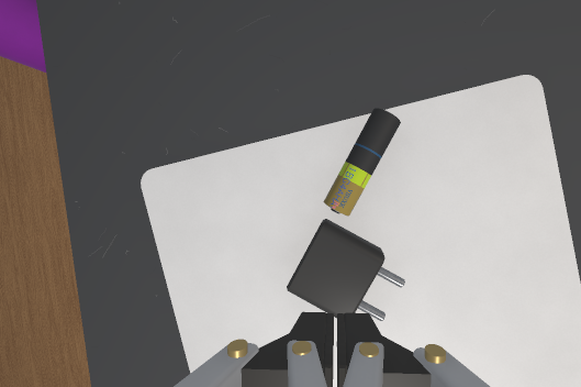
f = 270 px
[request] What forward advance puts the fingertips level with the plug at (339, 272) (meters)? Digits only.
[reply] 0.036
